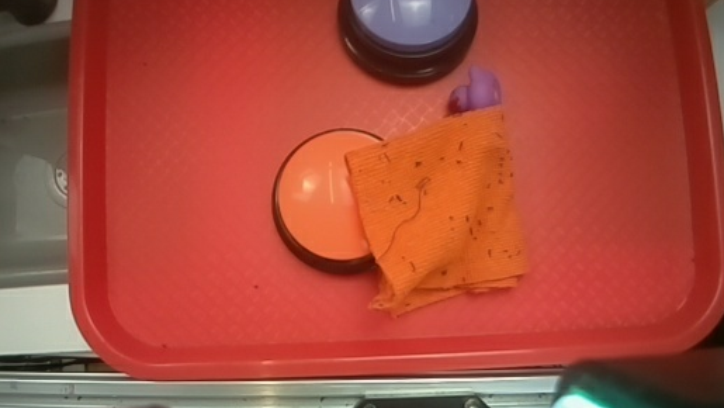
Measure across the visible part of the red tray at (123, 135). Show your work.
Real span ≈ 41.0 cm
Edges: (70, 152), (723, 152)
Span in the image = 723 − 70 = 653 px
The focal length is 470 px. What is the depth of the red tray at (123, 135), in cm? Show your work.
Distance = focal length × real span / span in the image = 470 × 41.0 / 653 = 29.5 cm
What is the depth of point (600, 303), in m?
0.292
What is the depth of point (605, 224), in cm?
29.5
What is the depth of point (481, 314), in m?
0.288
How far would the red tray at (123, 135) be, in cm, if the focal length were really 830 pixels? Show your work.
Distance = focal length × real span / span in the image = 830 × 41.0 / 653 = 52.1 cm
